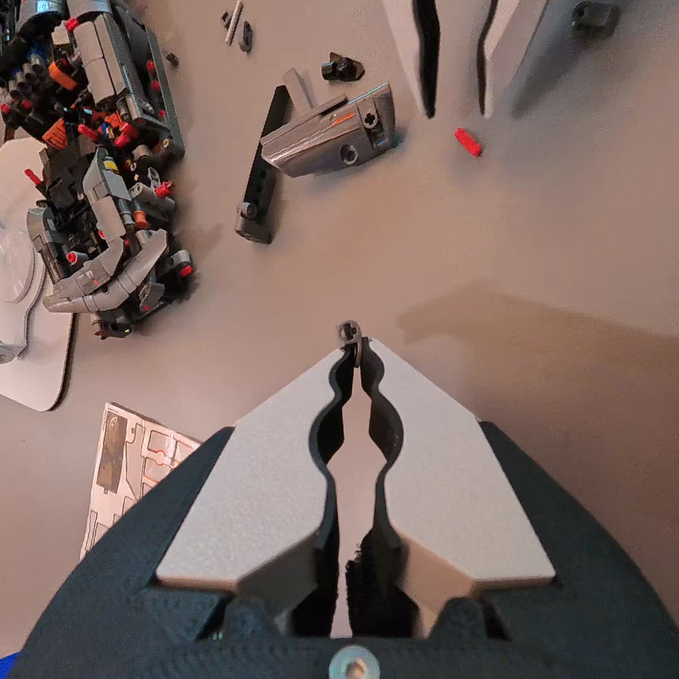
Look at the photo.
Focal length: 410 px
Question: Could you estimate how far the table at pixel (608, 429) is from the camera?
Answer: roughly 14.9cm

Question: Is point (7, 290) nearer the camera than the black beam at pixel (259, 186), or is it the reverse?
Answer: the black beam at pixel (259, 186)

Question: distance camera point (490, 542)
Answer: roughly 6.4cm

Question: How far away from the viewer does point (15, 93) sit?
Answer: roughly 29.0cm

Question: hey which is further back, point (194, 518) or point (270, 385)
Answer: point (270, 385)

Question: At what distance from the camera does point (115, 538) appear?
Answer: roughly 6.7cm

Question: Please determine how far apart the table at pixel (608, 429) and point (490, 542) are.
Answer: roughly 11.6cm

